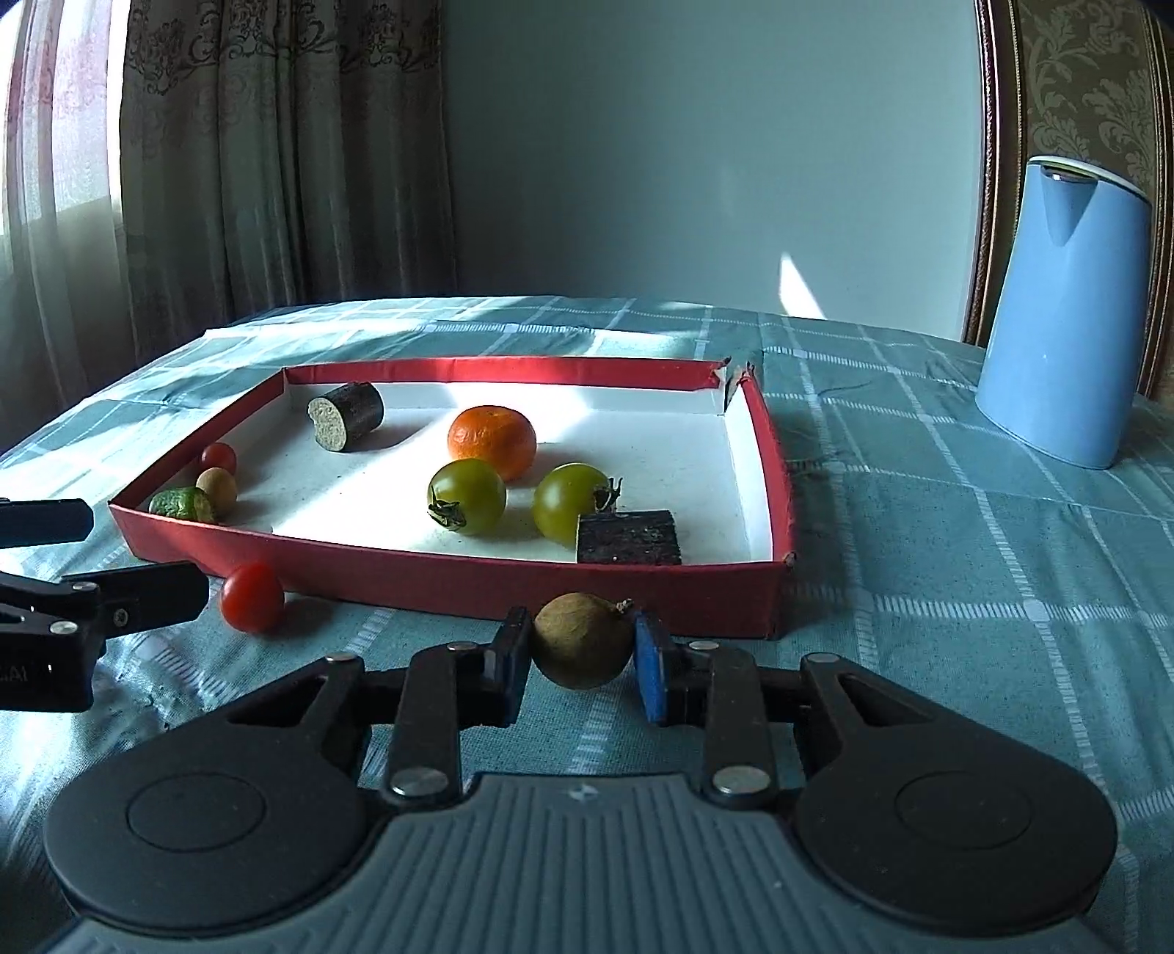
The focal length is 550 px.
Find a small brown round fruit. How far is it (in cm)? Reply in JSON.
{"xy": [585, 637], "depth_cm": 12.8}
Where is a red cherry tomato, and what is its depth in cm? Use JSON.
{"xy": [250, 597], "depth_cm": 17.6}
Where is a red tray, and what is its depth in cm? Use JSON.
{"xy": [340, 525], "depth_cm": 24.3}
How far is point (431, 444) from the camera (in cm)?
30.7
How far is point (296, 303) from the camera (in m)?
0.975
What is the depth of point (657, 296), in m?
1.128
